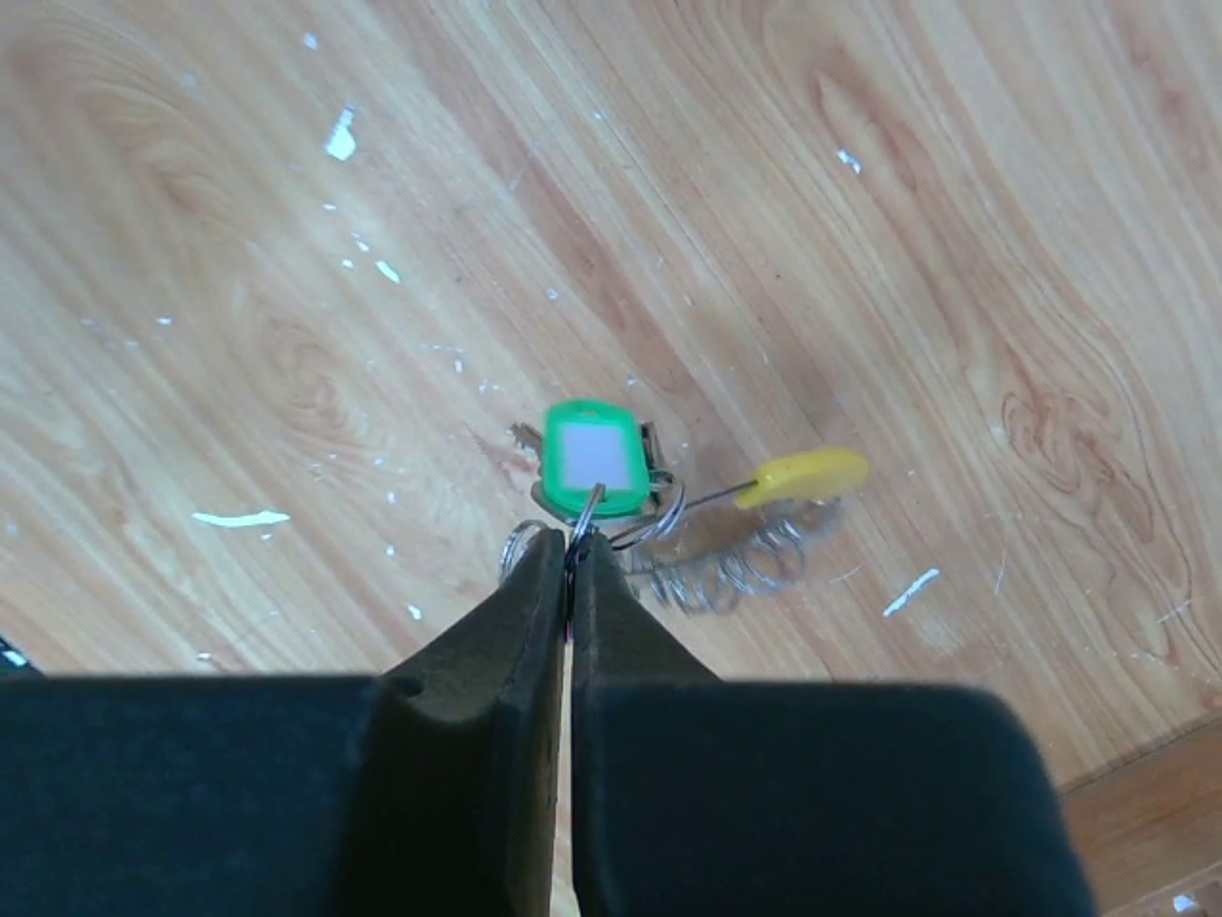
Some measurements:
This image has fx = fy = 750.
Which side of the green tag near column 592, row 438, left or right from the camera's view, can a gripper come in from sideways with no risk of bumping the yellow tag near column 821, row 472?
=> left
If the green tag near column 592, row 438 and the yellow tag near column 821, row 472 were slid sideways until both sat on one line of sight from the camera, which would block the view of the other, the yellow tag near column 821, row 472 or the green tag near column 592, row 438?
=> the green tag
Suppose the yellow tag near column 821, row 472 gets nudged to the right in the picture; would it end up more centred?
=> no
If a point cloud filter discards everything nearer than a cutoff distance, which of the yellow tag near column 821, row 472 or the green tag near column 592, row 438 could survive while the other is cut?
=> the yellow tag
